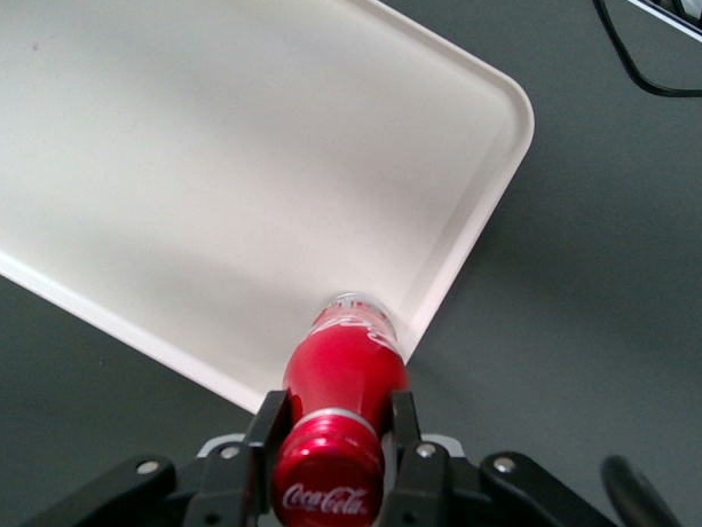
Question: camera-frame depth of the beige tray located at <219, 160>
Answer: 28.9 cm or so.

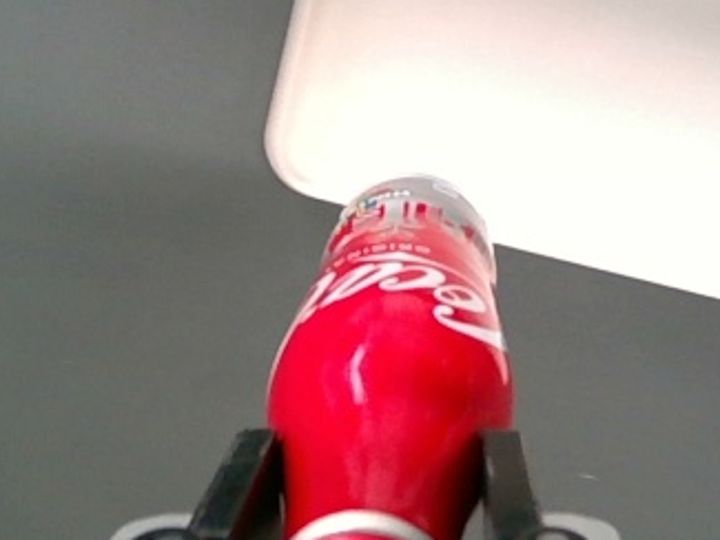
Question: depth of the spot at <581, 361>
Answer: 55.5 cm or so.

